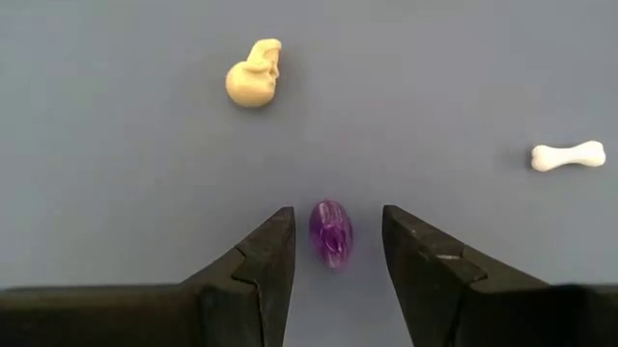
Question: Report the longest visible dimension of the dark purple trinket at (329, 232). Measure in inches. Roughly is fine.
Answer: 1 inch

Question: Let me check the distance from the white bone at (567, 155) to the cream skull at (253, 74).
Options: 8 inches | 5 inches
Answer: 5 inches

